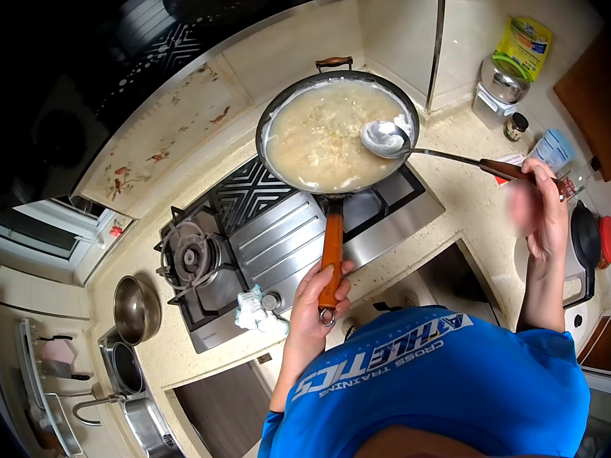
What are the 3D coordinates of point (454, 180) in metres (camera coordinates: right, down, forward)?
(0.378, -0.126, 0.504)

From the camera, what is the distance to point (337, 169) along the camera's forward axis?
1.402 feet

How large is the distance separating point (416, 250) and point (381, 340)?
29.4cm

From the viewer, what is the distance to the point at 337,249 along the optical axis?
33.8cm

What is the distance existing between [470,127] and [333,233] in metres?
0.567

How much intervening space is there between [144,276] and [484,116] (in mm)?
1254

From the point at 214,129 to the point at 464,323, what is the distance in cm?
73.0

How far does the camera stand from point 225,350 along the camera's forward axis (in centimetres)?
54.4

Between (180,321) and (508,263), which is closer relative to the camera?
(508,263)

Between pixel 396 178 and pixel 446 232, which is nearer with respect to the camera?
pixel 446 232

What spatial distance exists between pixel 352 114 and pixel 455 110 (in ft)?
1.228

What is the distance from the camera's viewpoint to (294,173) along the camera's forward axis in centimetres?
45.3

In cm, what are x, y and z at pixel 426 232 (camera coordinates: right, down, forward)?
(27.9, 0.6, 49.5)

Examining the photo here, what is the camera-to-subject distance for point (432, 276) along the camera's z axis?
1.125 metres

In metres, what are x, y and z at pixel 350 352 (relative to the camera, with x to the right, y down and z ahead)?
(0.057, 0.158, 0.268)

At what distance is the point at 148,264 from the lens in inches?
27.42

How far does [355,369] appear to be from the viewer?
0.238 m

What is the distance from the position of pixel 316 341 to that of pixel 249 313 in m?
0.248

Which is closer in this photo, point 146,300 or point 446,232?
point 446,232

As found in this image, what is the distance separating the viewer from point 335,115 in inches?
18.20

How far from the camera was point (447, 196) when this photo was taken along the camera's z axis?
50.7cm
